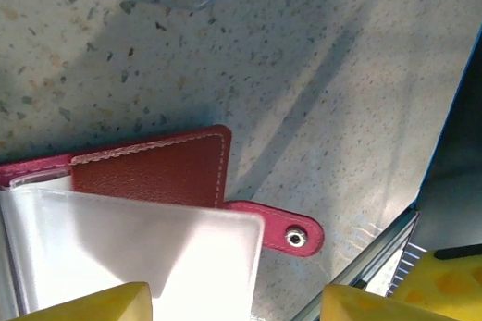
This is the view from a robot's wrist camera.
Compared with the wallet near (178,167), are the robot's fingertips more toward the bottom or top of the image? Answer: bottom
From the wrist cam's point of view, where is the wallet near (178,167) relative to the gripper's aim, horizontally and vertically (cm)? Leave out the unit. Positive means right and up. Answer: -1.9, 1.9
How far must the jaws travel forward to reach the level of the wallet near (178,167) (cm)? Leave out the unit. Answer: 3.9
